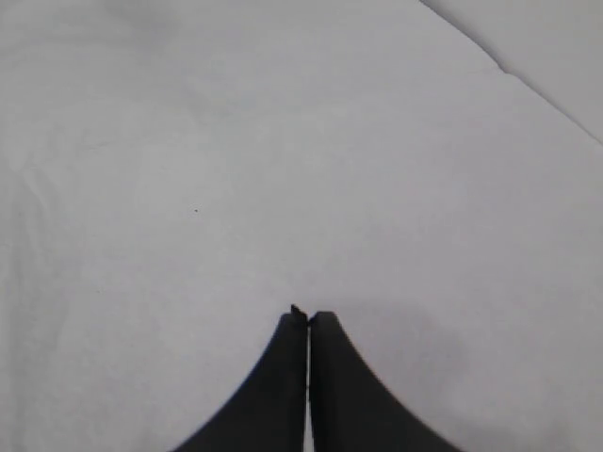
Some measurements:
1. Roughly how far is the spot at pixel (77, 192) from the spot at pixel (4, 388) in the actual scene? Tell me briefly.
roughly 121 mm
2. Does the spot at pixel (32, 240) lie beyond 100 mm of the camera? (Y/N)
Y
3. Using depth, how far is the spot at pixel (233, 83) from the spot at pixel (264, 29)? Tell me briefly.
Roughly 98 mm in a straight line.
